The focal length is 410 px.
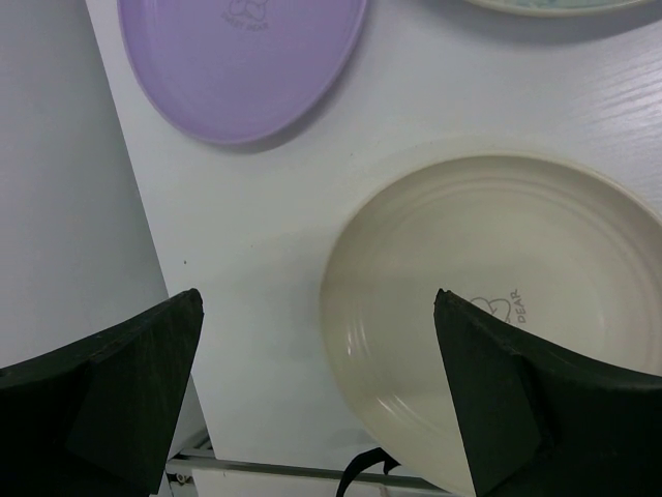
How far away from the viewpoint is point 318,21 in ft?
0.815

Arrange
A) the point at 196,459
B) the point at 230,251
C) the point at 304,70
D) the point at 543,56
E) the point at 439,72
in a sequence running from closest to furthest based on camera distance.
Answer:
the point at 543,56
the point at 439,72
the point at 304,70
the point at 230,251
the point at 196,459

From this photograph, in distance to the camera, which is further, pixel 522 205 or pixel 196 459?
pixel 196 459

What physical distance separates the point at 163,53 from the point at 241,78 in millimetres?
76

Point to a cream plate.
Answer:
[497, 311]

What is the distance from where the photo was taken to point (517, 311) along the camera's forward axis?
22.8cm

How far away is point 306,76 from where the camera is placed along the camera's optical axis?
0.259 m

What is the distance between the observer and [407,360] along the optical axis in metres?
0.265

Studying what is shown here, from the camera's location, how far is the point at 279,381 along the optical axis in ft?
1.047

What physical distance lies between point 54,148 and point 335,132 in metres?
0.283

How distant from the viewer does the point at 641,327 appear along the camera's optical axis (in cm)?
20.1

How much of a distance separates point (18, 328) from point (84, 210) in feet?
0.387

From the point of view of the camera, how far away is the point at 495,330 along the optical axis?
0.329 ft

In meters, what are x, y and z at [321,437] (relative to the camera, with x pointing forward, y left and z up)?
(0.310, 0.011, -0.145)

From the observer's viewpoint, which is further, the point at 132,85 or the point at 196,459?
the point at 196,459

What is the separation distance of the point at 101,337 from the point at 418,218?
0.185 metres

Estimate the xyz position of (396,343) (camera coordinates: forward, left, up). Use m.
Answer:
(0.266, -0.040, -0.062)

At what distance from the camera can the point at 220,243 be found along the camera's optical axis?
32.0cm
